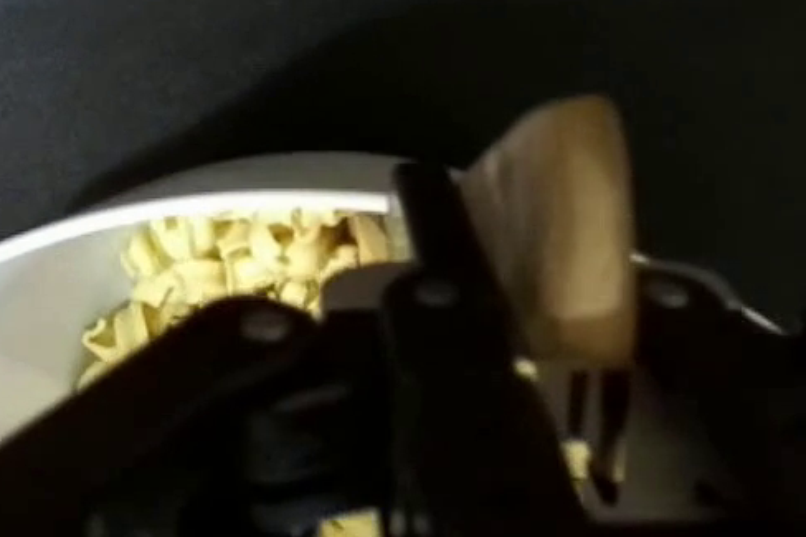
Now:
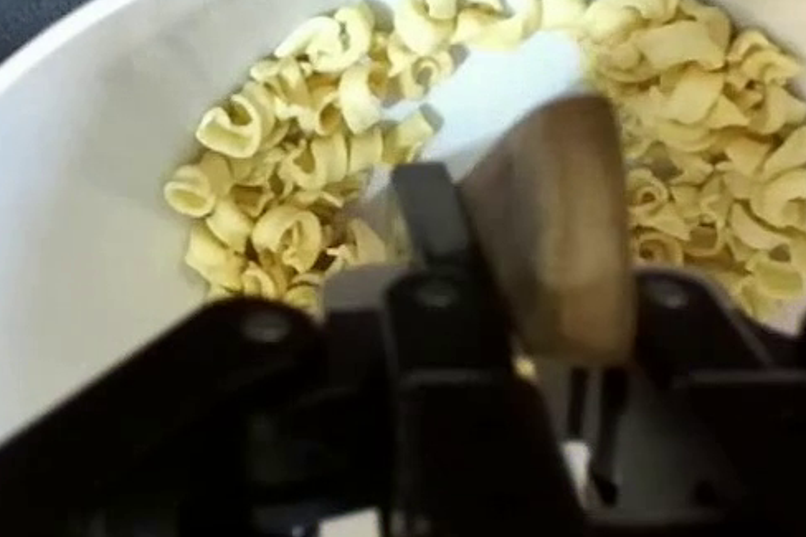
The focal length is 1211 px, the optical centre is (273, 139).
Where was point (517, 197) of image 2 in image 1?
on the gripper
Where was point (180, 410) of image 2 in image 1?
on the gripper
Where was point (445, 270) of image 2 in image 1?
on the gripper
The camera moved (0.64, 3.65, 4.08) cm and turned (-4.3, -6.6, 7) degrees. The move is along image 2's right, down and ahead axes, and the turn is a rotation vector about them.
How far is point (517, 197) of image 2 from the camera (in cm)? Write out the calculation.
In image 1: it moves with the camera, so can't triangulate
Estimated depth ~ 13.3 cm
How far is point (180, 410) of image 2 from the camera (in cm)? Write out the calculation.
In image 1: it moves with the camera, so can't triangulate
Estimated depth ~ 10.8 cm
